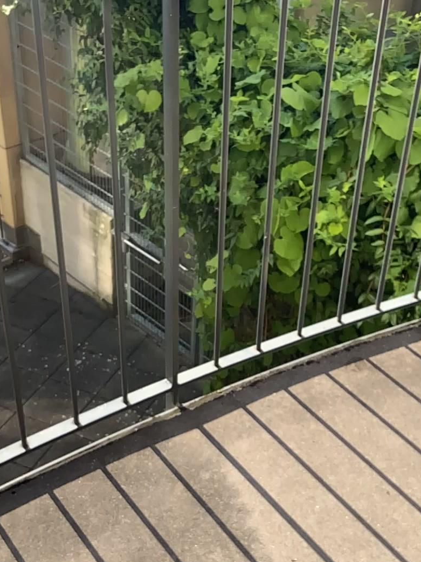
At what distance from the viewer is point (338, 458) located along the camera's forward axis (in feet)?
6.40

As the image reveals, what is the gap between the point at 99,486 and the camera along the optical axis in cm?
184

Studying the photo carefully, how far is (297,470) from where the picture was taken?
6.28 feet

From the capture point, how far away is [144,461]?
75.4 inches
